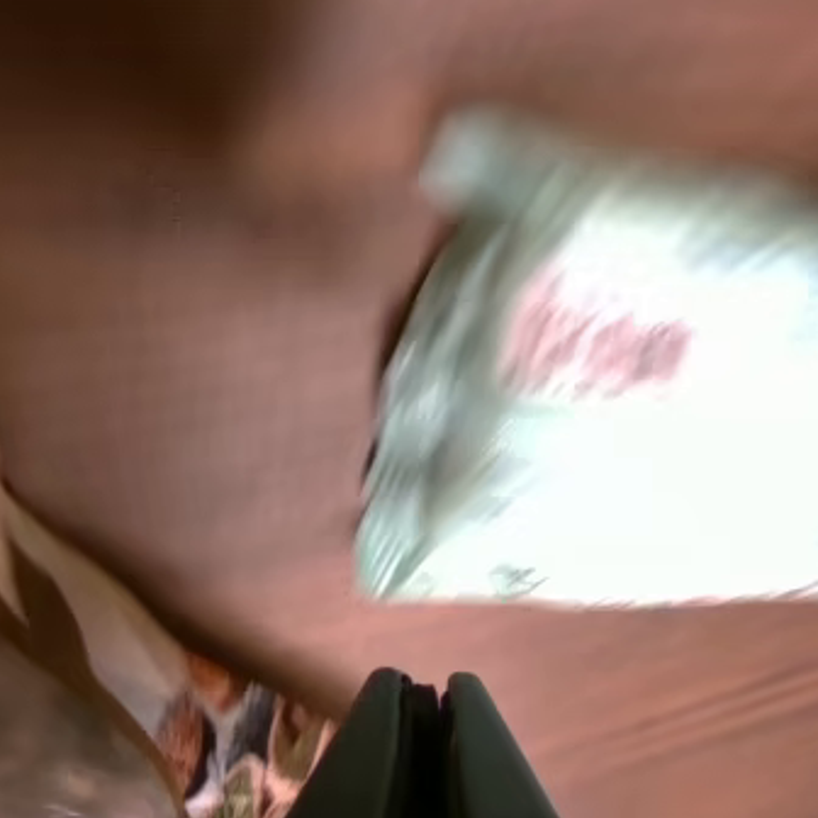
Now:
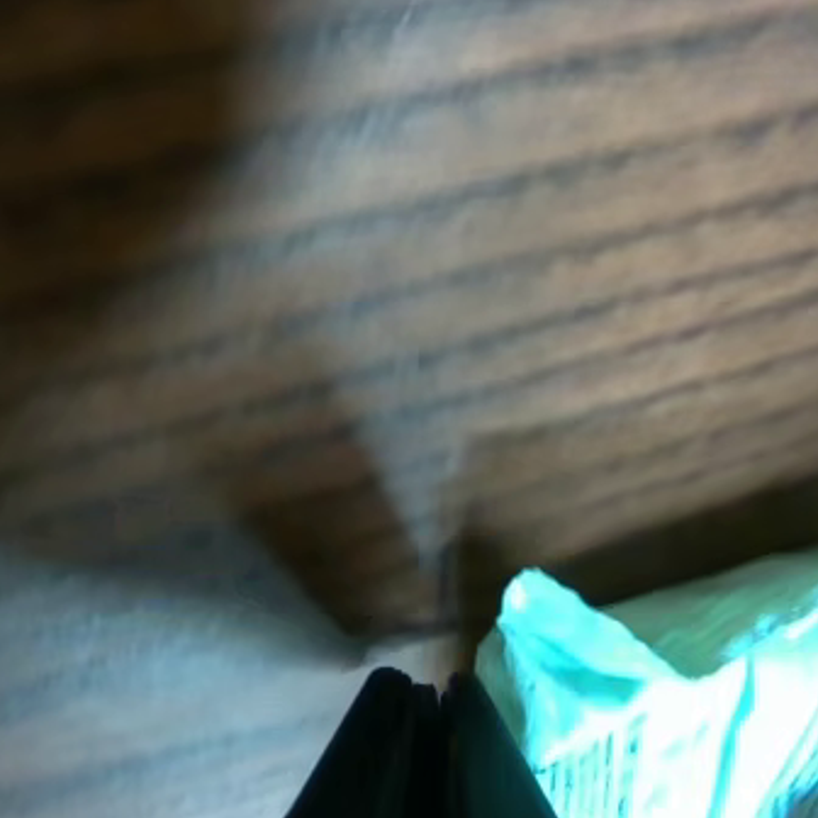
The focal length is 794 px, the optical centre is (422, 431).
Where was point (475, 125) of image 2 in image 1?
out of view
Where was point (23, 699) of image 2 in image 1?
[316, 54]
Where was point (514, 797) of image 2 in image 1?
on the gripper
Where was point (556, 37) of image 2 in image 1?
out of view
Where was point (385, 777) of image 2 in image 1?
on the gripper
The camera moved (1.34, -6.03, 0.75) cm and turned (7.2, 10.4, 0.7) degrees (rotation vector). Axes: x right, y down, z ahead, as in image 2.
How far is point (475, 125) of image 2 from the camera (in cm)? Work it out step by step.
Same point in image 1: out of view, so can't triangulate
Estimated depth ≈ 6.7 cm
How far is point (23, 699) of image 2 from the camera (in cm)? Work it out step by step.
Same point in image 1: (316, 54)
Lens distortion: small
Corrected for the turn = (316, 54) rotated by (-7.2, -10.4, -0.7) degrees = (169, 160)
Disparity in y = 160 − 699 = -539 px
Pixels from centre = 160 − 431 = -271 px
Depth = (focal length × move down − pixels from centre × move ahead) ÷ disparity = (794 × (-6.03) − (-271) × 0.75) ÷ (-539) = (-4787.82 − (-203.25)) ÷ (-539) = -4584.57 ÷ (-539) = 8.5 cm
